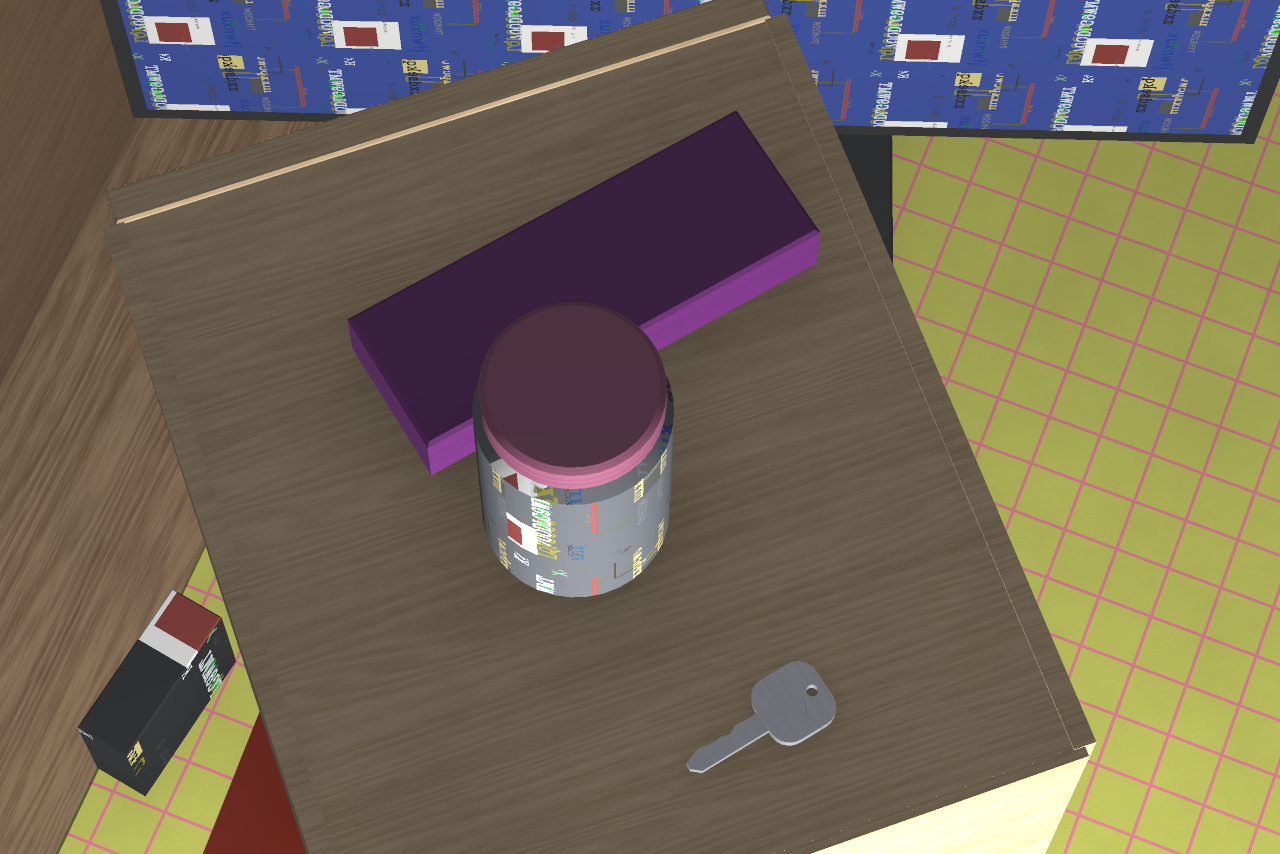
The Euclidean distance from the key located at (775, 714) to pixel (350, 83) measures 0.72 metres.
The distance from pixel (157, 639) to the jar located at (574, 449) is 0.69 metres.
The jar located at (574, 449) sits 1.02 metres from the camera.
Taking depth into account, the box located at (158, 692) and the block located at (596, 248) are 0.60 metres apart.
The z-distance from the camera to pixel (135, 614) is 2.43 metres.
Seen from the camera, the key located at (775, 714) lies at a depth of 1.10 metres.
The distance of pixel (135, 614) from pixel (261, 63) is about 0.80 metres.
The estimated distance from pixel (486, 749) to pixel (35, 86) is 1.33 metres.
